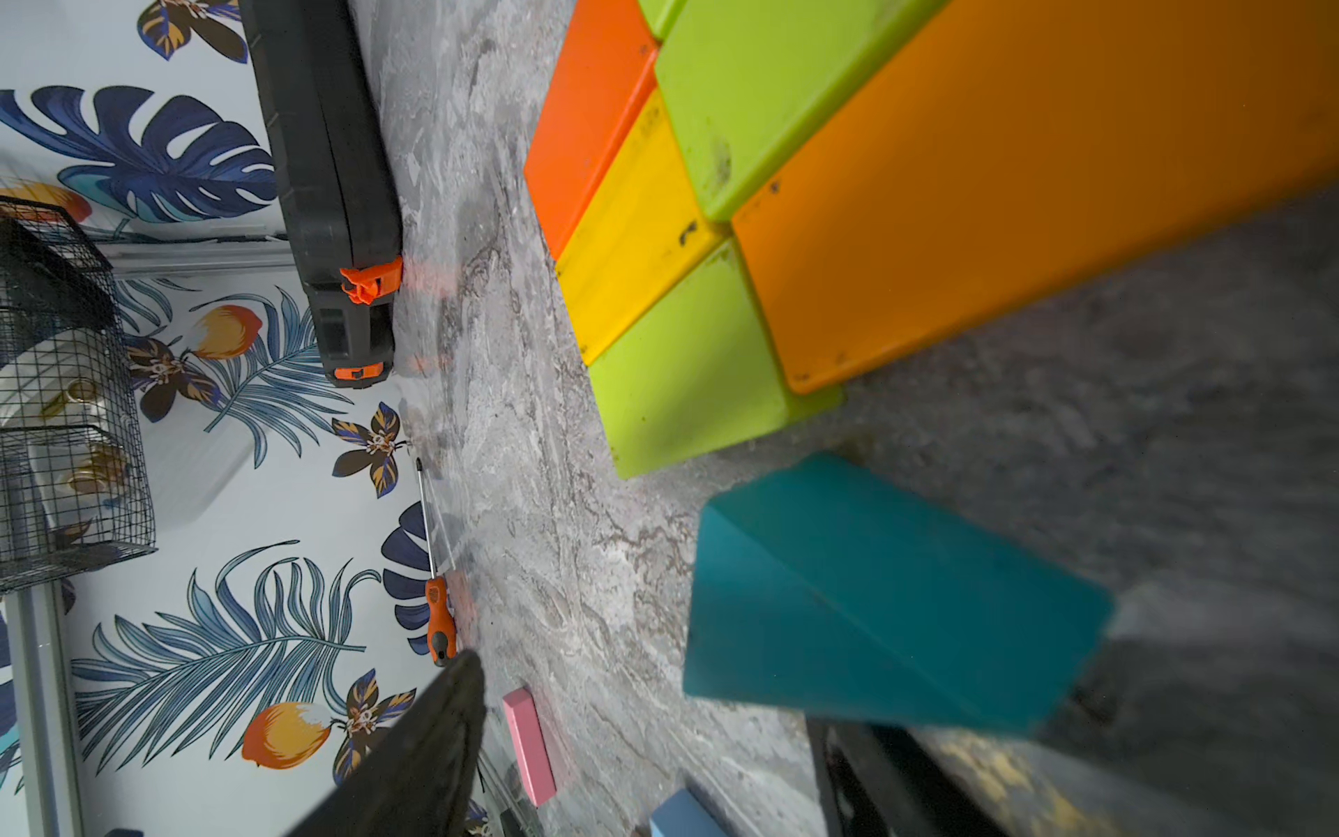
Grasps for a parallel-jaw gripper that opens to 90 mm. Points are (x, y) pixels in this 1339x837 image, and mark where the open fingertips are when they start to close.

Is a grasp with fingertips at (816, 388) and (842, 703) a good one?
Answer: Yes

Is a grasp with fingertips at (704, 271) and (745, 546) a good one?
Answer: No

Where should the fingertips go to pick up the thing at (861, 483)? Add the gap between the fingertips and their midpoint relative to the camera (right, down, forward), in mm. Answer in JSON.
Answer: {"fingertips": [[777, 359], [914, 746]], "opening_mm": 61, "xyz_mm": [32, 20, 77]}

